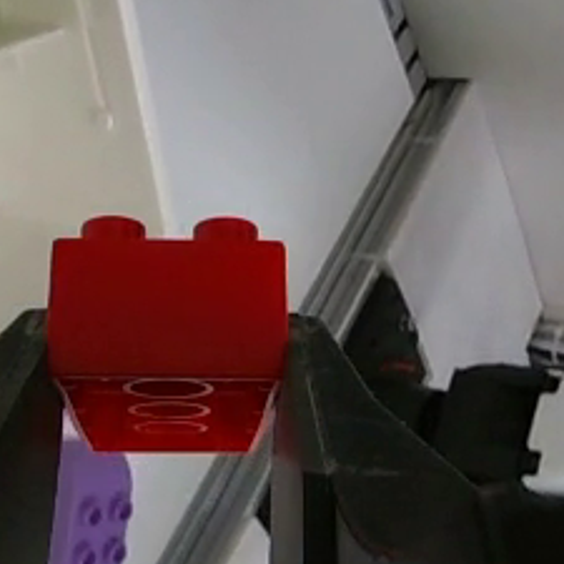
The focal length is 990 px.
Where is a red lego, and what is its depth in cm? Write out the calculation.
Pixel: (169, 332)
Edges: (48, 335), (287, 335)
Span in pixels = 287 - 48 = 239 px
Real span ~ 3.1 cm
Depth = focal length * real span / span in pixels = 990 * 3.1 / 239 = 12.8 cm
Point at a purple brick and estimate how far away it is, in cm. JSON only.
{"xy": [96, 482], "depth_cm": 35.8}
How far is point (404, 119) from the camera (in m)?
0.696
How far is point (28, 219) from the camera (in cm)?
38.5
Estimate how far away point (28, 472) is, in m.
0.124
